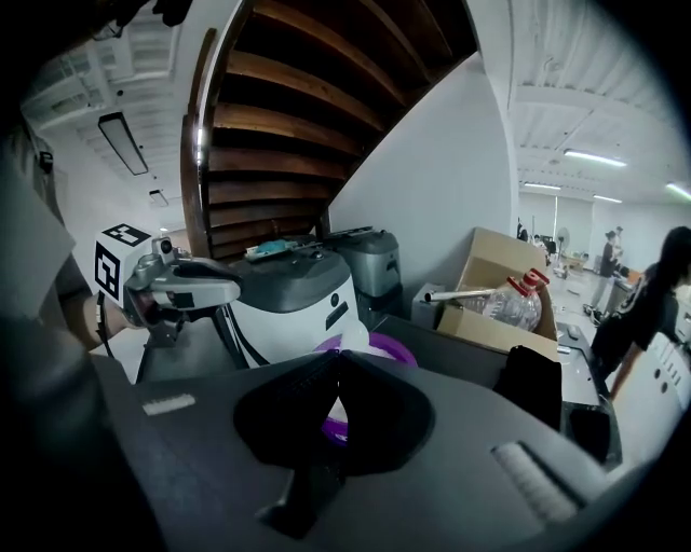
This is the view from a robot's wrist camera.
Looking at this photo, what's the depth of point (x=473, y=267)? (Unit: cm) Reply in plain English. It's about 91.2 centimetres away.
Any bowl in view? Return a boolean. true
